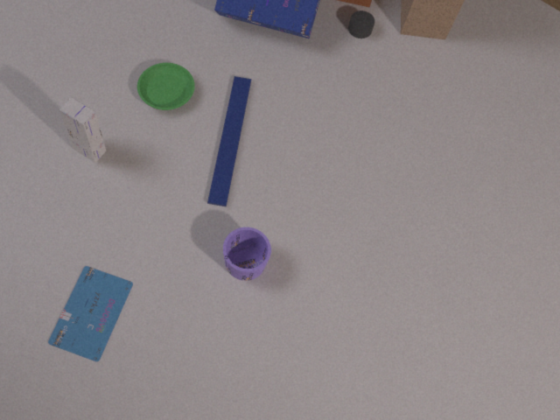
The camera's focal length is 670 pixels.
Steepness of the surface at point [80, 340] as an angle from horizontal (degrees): 0
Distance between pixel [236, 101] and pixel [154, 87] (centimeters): 9.7
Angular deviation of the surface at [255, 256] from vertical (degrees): 90
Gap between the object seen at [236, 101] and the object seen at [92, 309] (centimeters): 11.6
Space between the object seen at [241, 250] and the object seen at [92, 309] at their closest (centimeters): 9.5
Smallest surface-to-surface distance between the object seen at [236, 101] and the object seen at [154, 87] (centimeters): 4.1
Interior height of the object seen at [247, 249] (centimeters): 3.0
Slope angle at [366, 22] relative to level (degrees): 0
